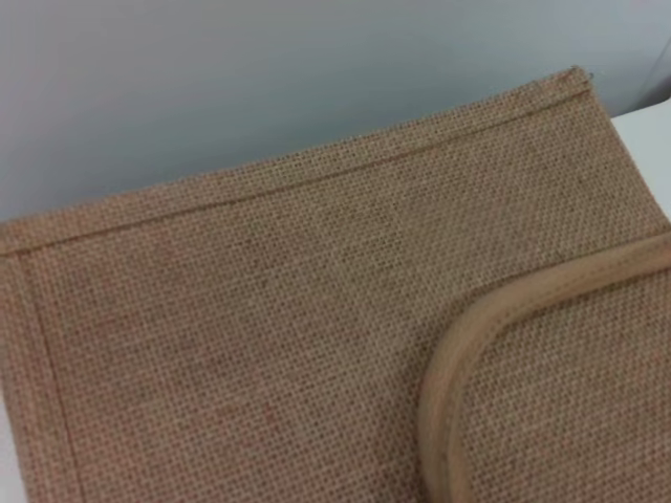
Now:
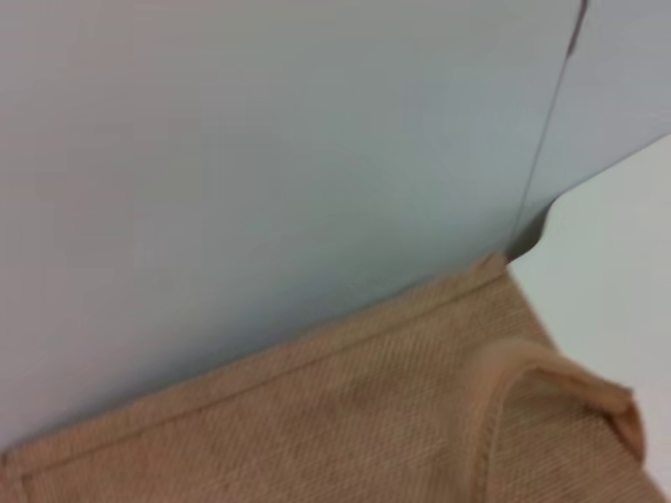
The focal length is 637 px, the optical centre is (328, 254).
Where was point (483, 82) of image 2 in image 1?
out of view
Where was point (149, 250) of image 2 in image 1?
out of view
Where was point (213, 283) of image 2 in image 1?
[342, 24]
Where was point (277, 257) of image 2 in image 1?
[413, 16]
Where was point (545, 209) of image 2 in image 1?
out of view
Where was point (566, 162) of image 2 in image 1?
out of view
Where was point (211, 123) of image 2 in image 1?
out of view
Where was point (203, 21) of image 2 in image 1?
out of view
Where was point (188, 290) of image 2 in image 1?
[316, 22]
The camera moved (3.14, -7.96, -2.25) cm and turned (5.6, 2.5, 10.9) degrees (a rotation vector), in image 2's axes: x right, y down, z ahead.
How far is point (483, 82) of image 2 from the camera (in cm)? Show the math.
In image 1: out of view, so can't triangulate
Depth ≈ 31.6 cm
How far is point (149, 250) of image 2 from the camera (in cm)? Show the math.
In image 1: out of view, so can't triangulate
Depth ≈ 25.7 cm
